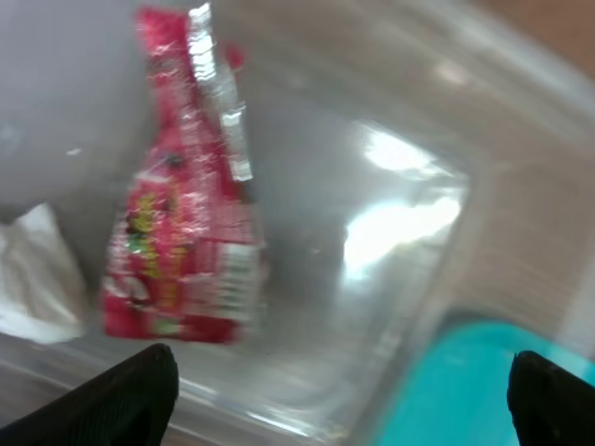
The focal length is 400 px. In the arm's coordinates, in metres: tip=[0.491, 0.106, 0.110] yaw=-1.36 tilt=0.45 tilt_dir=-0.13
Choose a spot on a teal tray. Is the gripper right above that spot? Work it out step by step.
Teal tray: pixel (449, 409)
Where the gripper would land: (306, 282)
Offset right in the image: about 0.080 m
Offset up in the image: about -0.073 m
Image right, in the arm's axes = (cos(yaw), sin(yaw)) = (cos(-1.36), sin(-1.36)) = (0.209, -0.978)
Image up, in the arm's axes = (-sin(yaw), cos(yaw)) = (0.978, 0.209)
Move = offset right * image right + offset up * image up = 0.080 * (0.209, -0.978) + (-0.073) * (0.978, 0.209) = (-0.055, -0.093) m
New position = tip + move = (0.491, 0.106) + (-0.055, -0.093) = (0.436, 0.013) m
Distance to move = sqrt((-0.055)^2 + (-0.093)^2) = 0.108 m
Lined up (within 0.02 m)? 0.108 >= 0.02, so no
